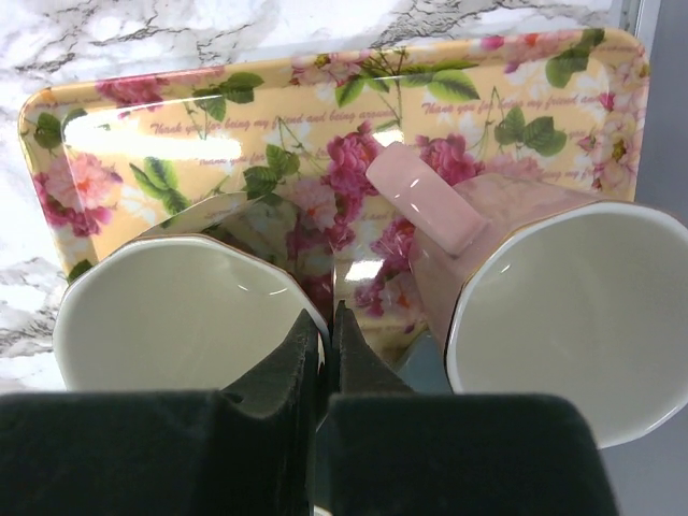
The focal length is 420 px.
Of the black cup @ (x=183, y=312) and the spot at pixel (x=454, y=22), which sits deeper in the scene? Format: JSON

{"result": "spot at pixel (x=454, y=22)"}

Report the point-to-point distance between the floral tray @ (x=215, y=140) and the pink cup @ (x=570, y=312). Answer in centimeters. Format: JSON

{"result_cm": 18}

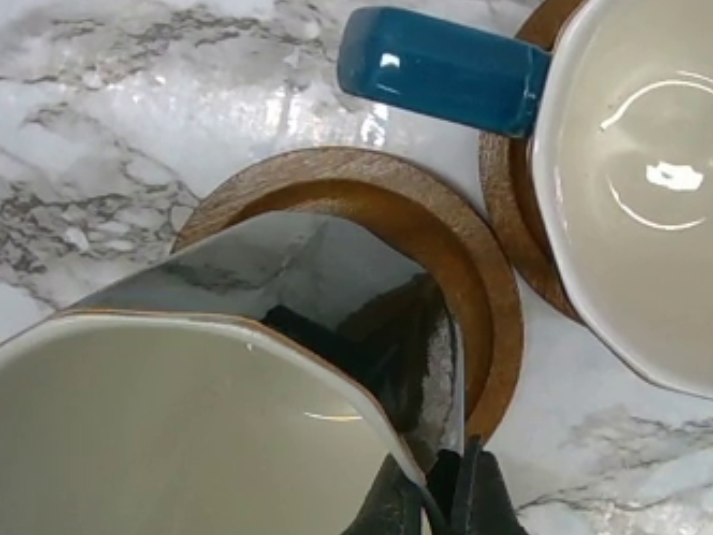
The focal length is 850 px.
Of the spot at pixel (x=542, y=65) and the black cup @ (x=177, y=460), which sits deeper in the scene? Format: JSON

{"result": "black cup @ (x=177, y=460)"}

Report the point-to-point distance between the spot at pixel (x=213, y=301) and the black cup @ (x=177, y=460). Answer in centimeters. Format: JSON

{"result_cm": 6}

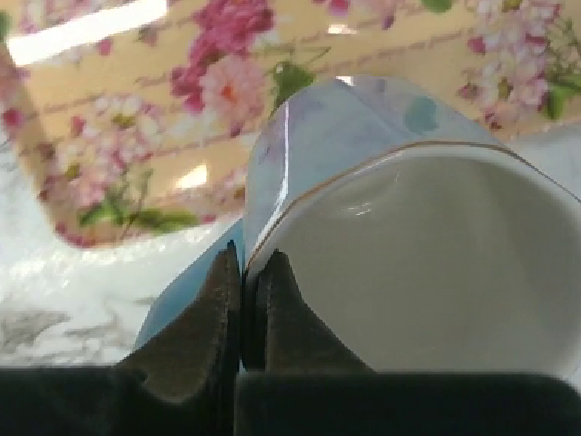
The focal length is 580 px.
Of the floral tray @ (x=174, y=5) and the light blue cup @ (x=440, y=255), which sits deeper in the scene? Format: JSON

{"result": "floral tray"}

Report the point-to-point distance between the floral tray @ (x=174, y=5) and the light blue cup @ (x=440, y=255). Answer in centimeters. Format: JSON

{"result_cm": 16}

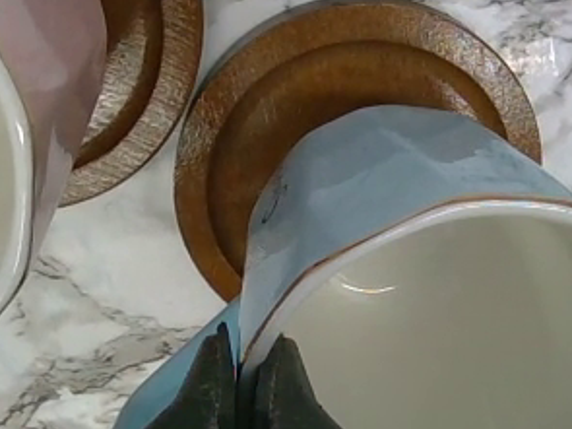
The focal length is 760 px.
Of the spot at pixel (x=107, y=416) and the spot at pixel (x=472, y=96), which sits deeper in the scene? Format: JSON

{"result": "spot at pixel (x=107, y=416)"}

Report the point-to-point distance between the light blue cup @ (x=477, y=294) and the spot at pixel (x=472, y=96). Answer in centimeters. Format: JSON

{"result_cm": 6}

